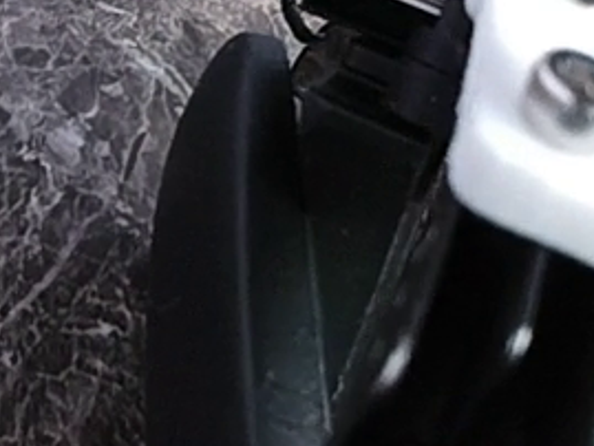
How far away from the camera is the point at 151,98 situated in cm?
21.2

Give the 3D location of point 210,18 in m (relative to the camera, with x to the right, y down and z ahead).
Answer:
(-0.028, -0.066, 0.239)

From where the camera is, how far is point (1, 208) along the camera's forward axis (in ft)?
0.566

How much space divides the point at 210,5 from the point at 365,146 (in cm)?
13.9

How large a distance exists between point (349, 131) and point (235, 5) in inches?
5.53

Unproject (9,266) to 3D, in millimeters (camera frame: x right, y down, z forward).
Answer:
(-67, 10, 168)

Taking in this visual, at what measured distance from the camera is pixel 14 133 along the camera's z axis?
0.183 meters

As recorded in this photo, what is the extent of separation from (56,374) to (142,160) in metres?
0.065

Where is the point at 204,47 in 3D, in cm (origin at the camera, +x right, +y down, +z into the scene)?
(-2.9, -5.5, 23.1)

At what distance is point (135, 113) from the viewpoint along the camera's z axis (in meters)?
0.206

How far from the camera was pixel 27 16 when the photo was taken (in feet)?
0.662

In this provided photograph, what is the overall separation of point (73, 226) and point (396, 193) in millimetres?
94

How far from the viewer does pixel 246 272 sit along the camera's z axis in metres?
0.110

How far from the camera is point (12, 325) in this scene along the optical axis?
0.529 feet

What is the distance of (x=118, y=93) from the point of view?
20.6 centimetres

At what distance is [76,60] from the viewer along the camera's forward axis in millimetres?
204
